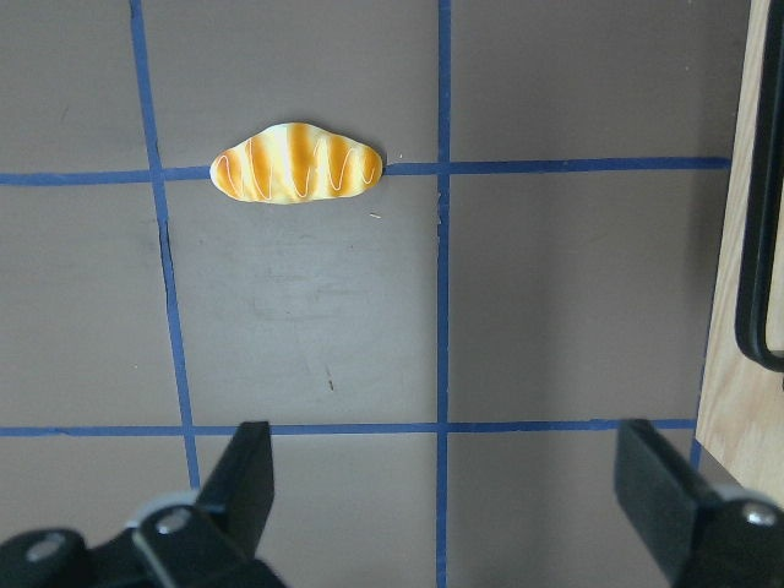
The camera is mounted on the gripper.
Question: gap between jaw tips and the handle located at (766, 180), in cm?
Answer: ~19.4 cm

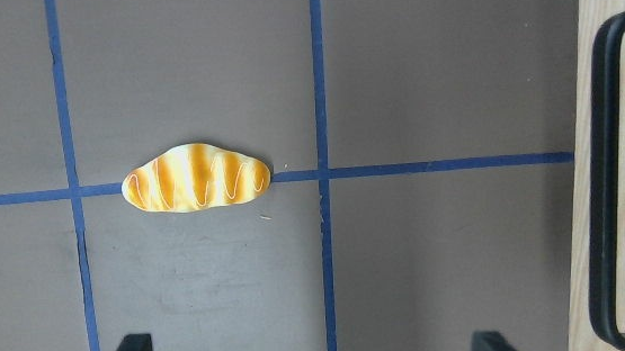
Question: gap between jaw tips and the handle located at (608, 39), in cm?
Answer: ~21.6 cm

